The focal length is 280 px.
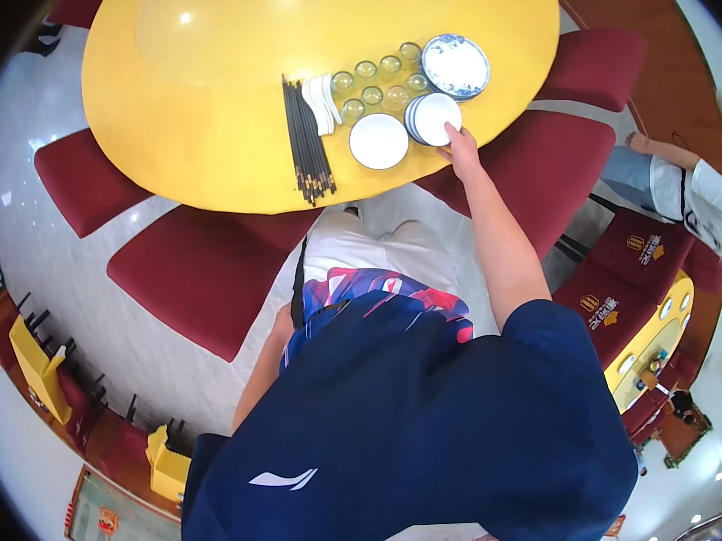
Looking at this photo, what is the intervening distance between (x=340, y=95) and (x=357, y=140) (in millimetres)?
149

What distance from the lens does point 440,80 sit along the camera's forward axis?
1.593ft

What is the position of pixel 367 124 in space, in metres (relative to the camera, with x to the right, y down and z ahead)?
(0.009, -0.275, 0.471)

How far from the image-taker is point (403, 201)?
4.635 ft

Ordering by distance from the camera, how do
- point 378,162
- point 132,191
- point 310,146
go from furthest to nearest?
point 132,191, point 310,146, point 378,162

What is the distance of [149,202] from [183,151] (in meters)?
1.037

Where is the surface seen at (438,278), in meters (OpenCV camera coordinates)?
(0.169, 0.018, 0.591)

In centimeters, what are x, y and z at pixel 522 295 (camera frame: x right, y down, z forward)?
(20.4, 3.1, 30.8)

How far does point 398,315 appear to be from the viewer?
37.6 cm

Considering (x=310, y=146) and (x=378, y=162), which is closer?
(x=378, y=162)

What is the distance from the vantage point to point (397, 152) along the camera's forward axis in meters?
0.505

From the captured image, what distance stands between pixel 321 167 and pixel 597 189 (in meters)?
1.697

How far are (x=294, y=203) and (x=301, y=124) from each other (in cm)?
18.6

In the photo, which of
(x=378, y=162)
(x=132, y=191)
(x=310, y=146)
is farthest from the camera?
(x=132, y=191)

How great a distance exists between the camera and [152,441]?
1.578 metres

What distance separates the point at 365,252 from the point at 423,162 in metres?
0.251

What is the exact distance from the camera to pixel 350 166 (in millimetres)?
599

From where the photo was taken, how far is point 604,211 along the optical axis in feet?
4.740

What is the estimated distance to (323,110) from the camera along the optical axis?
0.520 m

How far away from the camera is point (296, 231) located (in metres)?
0.895

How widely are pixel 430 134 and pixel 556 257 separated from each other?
1.597 m

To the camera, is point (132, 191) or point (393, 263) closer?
point (393, 263)
